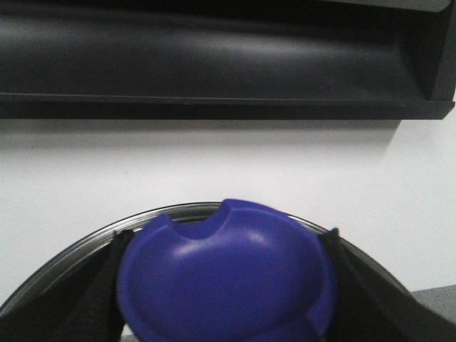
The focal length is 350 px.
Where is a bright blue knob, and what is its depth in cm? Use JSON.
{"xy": [244, 274], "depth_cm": 9.9}
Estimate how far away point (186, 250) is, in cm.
10.0
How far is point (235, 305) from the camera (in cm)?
9.3
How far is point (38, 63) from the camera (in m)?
0.323
